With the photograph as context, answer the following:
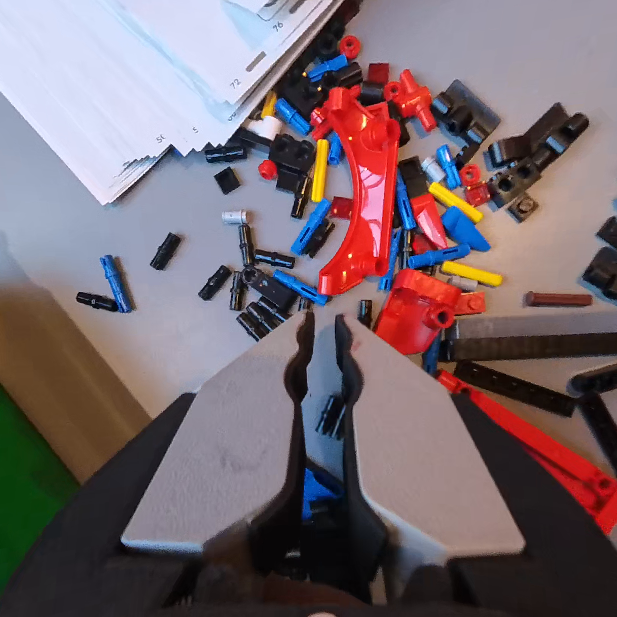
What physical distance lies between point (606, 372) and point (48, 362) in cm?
22.8

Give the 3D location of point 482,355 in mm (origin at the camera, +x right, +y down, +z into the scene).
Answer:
(68, 19, 154)

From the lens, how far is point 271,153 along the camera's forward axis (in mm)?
166

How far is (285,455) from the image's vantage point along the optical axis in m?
0.077

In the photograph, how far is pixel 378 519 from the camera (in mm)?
64

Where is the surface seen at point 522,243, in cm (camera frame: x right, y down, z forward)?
(8.5, -2.5, 16.2)

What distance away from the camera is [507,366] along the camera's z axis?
160 millimetres

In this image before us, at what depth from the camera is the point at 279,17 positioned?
15.8cm

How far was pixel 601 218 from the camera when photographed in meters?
0.158

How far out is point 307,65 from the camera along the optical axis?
174 mm

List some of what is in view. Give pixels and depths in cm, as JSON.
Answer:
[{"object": "red curved arch", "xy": [364, 195], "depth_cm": 16.5}, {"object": "long red beam", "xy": [551, 448], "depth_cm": 14.9}]

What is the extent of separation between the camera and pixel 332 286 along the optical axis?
159 millimetres

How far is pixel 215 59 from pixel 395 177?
77 millimetres

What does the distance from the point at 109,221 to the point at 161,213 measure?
2.3 centimetres

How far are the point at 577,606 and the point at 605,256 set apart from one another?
0.468 feet

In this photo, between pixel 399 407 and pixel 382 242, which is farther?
pixel 382 242
